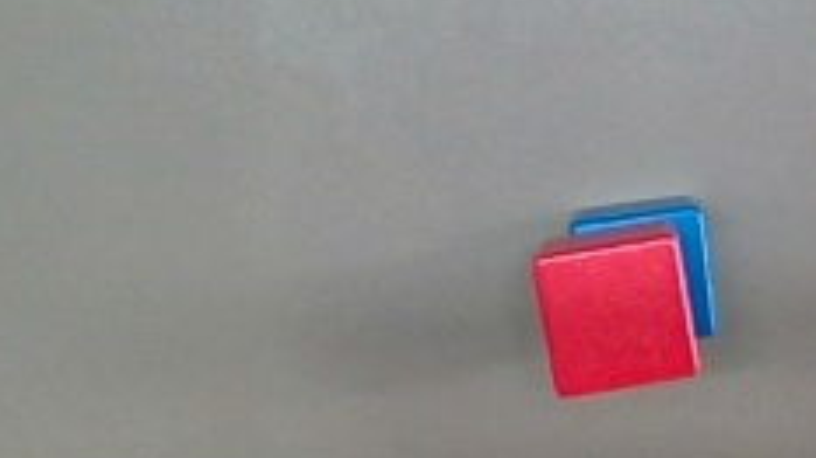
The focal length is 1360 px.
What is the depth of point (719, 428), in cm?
55.9
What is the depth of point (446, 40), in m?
0.536
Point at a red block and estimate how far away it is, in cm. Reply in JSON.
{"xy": [607, 288], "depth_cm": 45.0}
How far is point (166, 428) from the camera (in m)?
0.562
